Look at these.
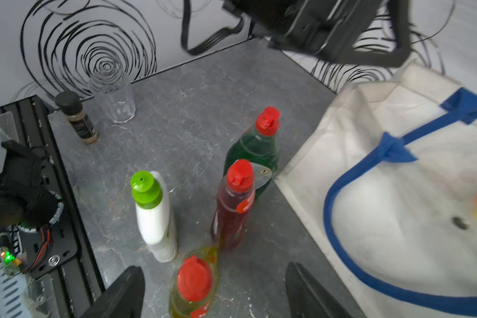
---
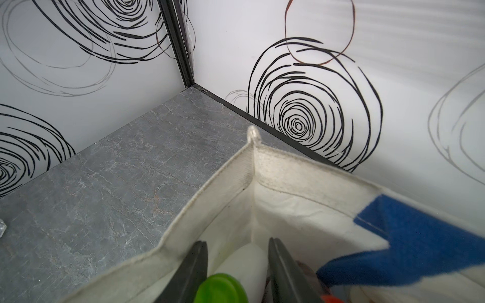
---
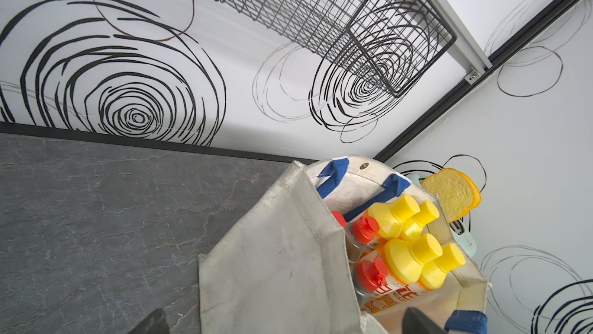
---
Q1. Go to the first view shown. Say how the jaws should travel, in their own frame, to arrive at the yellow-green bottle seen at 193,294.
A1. 0.018 m to the left, 0.072 m down and 0.035 m forward to get there.

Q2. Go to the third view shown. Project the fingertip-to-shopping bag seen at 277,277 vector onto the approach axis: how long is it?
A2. Close to 0.118 m.

